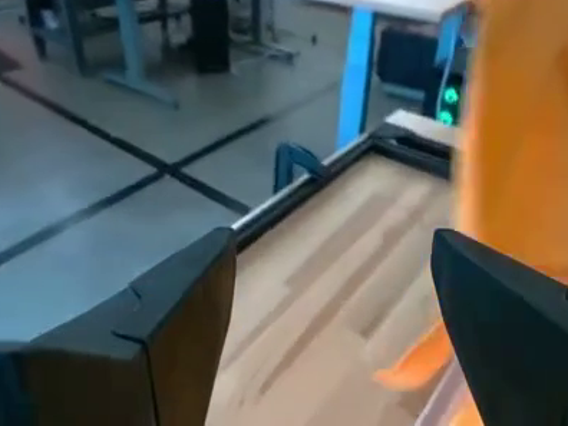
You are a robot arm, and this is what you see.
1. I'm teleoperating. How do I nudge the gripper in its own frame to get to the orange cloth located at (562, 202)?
10.7 cm right, then 2.7 cm down, then 9.1 cm forward
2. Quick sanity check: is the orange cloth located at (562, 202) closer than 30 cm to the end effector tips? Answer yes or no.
yes
